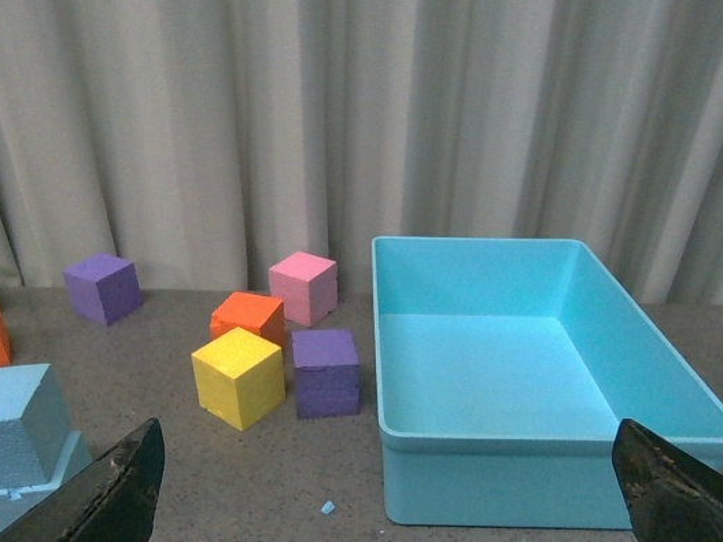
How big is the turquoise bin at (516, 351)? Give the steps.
True size ~ 28.4 cm
Edges: (378, 380), (705, 386)
Size in the image = sqrt((705 - 378)**2 + (386 - 380)**2) = 327 px
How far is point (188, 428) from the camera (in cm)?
50.5
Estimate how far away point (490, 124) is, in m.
0.654
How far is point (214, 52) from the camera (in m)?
0.605
